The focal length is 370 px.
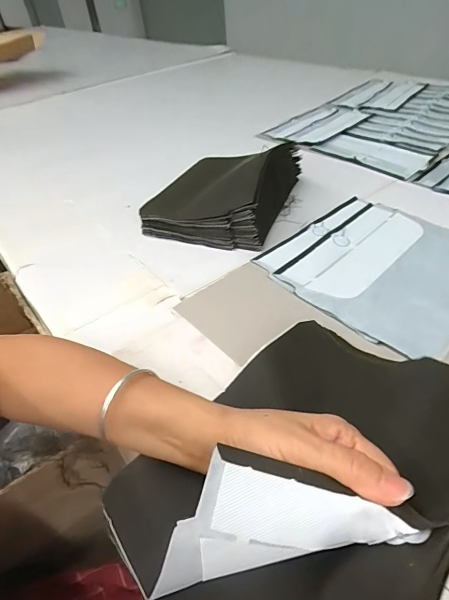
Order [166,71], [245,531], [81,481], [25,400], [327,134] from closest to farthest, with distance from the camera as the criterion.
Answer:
[245,531] → [25,400] → [81,481] → [327,134] → [166,71]

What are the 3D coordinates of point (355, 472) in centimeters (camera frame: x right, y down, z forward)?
(7.3, 9.6, 20.3)

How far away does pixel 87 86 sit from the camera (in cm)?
118.9

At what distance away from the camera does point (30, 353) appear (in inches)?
12.10

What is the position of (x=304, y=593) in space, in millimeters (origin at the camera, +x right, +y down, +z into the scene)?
(46, 169, 210)

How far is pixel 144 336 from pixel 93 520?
248mm

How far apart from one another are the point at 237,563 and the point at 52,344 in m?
0.221

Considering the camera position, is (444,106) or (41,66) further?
(41,66)

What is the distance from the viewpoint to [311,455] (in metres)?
0.209

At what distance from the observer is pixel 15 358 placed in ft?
0.991

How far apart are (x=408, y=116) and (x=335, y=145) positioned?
223 mm

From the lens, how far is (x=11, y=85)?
135.4 centimetres

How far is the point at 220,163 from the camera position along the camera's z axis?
68.5 centimetres

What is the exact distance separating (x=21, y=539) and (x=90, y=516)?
7.4 cm

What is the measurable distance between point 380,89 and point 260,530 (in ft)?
3.732

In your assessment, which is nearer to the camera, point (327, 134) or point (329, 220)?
point (329, 220)

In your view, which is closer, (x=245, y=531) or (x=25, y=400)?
(x=245, y=531)

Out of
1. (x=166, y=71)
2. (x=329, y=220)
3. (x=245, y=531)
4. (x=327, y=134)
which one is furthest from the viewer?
(x=166, y=71)

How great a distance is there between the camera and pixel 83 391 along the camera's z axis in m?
0.297

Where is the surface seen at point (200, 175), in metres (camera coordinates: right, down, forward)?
(-0.043, -0.228, 0.669)

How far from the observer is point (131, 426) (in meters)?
0.269

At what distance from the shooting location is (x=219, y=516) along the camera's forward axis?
19.8 cm

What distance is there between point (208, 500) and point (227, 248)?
39.4cm
